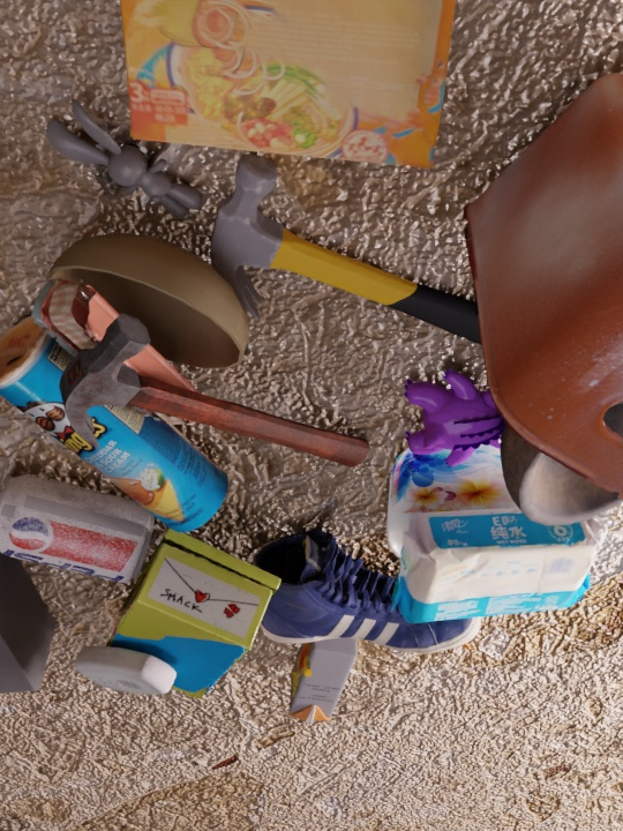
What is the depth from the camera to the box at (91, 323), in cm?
81.2
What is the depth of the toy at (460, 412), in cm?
93.0
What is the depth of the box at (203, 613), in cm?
105.2
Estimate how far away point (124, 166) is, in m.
0.74
